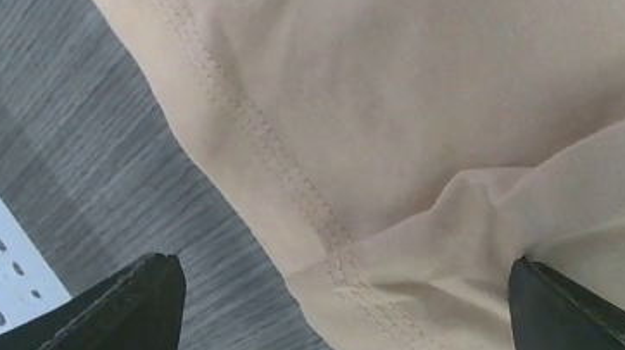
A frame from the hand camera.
Q1. So if I just push forward from here, do I pass within 20 millimeters of the tan cloth @ column 468, row 23? Return a boolean.
A1. False

